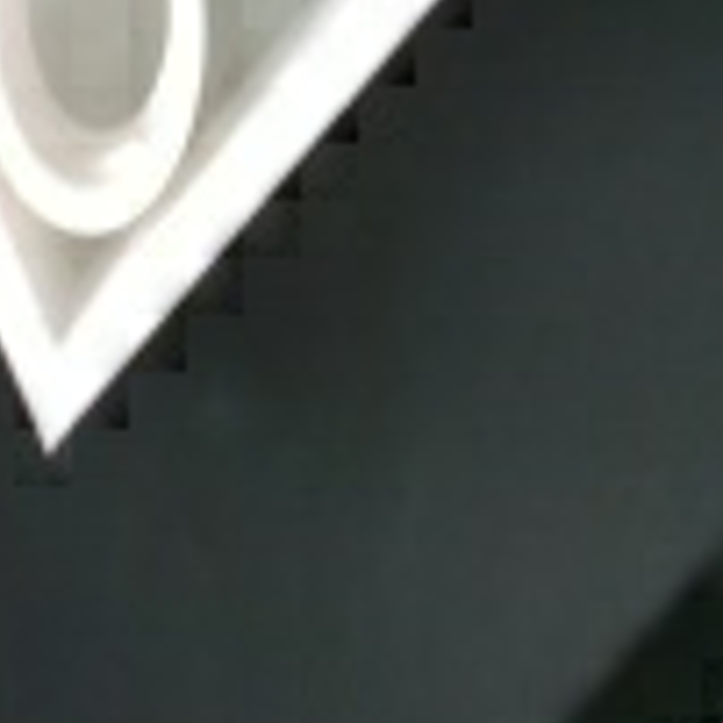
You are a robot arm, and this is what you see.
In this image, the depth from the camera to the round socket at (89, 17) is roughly 17 cm.
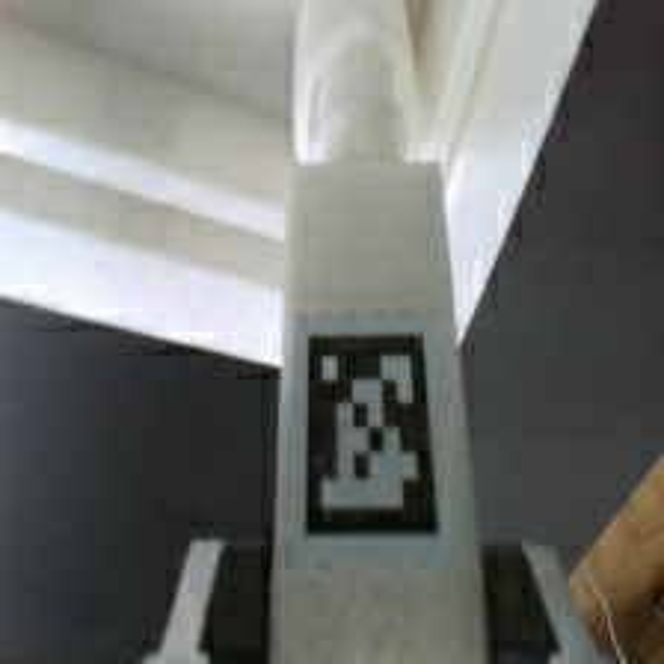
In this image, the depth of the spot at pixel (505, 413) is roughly 22 cm.
